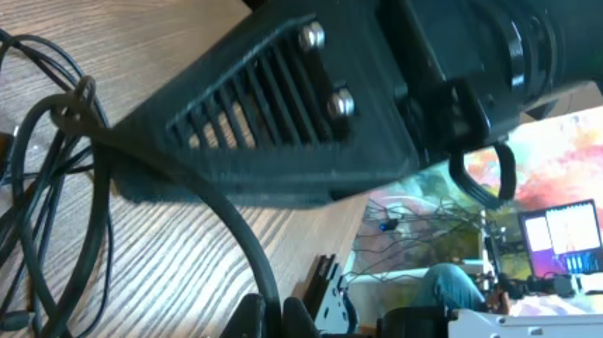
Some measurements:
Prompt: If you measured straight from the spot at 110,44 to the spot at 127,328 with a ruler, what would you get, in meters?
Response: 0.204

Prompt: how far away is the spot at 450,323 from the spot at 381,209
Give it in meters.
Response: 2.390

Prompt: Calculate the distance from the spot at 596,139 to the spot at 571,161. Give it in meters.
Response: 0.154

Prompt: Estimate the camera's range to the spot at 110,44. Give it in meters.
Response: 0.329

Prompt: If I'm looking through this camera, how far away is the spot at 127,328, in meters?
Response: 0.299

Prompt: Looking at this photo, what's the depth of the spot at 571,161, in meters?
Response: 2.344

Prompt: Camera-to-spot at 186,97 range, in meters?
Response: 0.123

